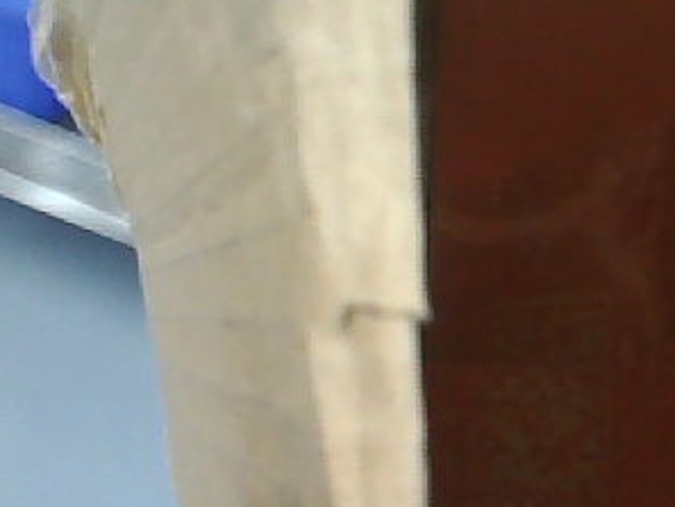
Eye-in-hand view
Checking: how far is the box at (267, 126) from my camera right now? Measure in m.
0.093 m

Give me the depth of the surface at (396, 394). Measure in m.
0.083 m

Give me the depth of the surface at (257, 269). Measure in m.
0.103 m

Going by depth from the camera, is the surface at (521, 449) the nearer one relative to the surface at (269, 105)? Return a boolean.
False

Report the depth value at the surface at (319, 42). Measure in m.
0.083 m

Checking: how far is the surface at (223, 262) from my camera right now? Measure in m.
0.120 m

